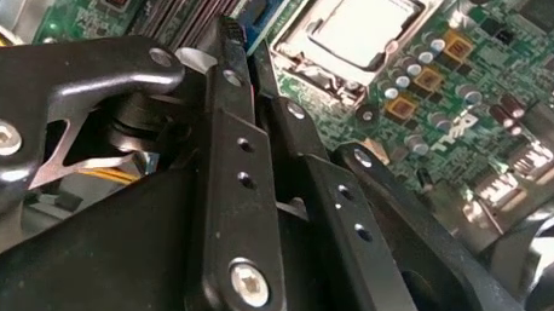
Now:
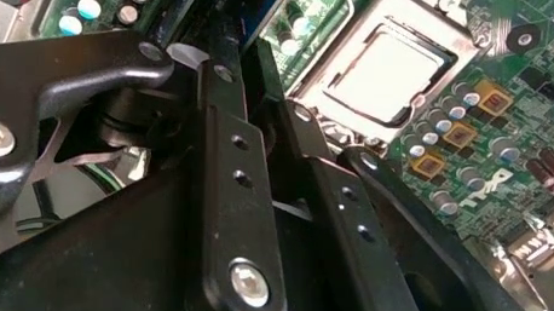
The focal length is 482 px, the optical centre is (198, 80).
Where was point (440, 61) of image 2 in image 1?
[410, 10]
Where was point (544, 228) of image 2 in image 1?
[507, 172]
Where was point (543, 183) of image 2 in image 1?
[503, 125]
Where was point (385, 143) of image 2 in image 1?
[363, 86]
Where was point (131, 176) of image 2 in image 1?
hidden
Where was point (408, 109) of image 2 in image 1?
[382, 54]
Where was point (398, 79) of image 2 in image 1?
[373, 26]
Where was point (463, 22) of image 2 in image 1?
out of view
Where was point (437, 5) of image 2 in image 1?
out of view
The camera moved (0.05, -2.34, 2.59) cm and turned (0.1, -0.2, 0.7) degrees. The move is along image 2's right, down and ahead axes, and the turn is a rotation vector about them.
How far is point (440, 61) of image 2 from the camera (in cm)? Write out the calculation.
Same point in image 1: (410, 10)
Lens distortion: small
Without the rotation = (410, 10) rotated by (-0.1, 0.2, -0.7) degrees = (411, 8)
Shift in y = 8 - 61 = -53 px
Pixels from centre = 8 - 80 = -72 px
Depth = (focal length * move down - pixels from centre * move ahead) / shift = (482 * (-2.34) - (-72) * 2.59) / (-53) = (-1127.88 - (-186.48)) / (-53) = -941.4 / (-53) = 17.8 cm
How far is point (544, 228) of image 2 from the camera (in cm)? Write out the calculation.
Same point in image 1: (507, 172)
Lens distortion: too large to triangulate
Estimated depth ≈ 22.4 cm
